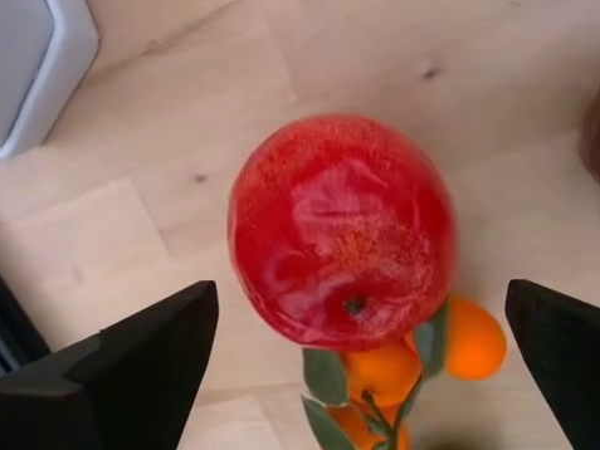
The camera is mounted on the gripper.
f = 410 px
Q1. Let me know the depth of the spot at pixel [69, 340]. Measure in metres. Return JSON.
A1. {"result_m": 0.251}

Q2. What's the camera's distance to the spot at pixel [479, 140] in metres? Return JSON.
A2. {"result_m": 0.161}

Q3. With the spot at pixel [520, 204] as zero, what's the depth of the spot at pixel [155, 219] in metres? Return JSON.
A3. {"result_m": 0.042}

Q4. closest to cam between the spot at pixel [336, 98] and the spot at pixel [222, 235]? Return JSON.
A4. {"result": "spot at pixel [336, 98]"}

